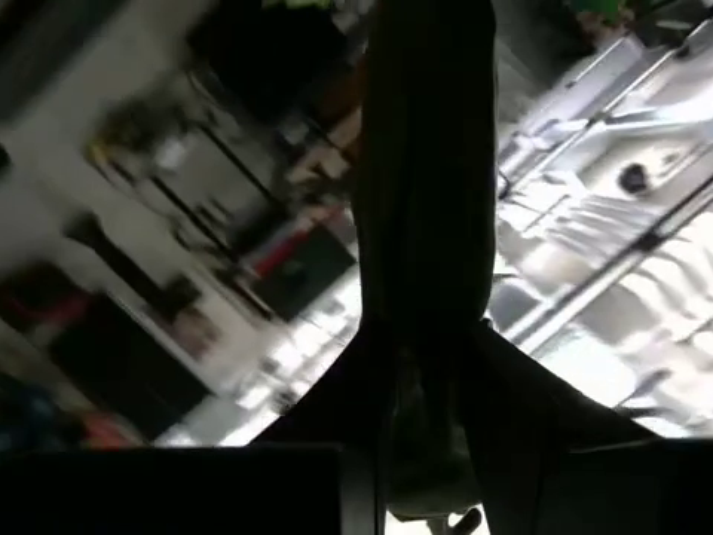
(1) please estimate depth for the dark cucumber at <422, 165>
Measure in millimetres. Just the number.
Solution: 89
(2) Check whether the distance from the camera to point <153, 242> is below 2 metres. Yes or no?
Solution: No
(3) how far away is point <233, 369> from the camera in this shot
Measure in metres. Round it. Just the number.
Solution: 3.55
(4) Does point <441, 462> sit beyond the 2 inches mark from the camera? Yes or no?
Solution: Yes
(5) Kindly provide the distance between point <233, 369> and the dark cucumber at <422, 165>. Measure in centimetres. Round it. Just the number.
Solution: 365
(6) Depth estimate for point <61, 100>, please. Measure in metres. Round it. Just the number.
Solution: 2.00
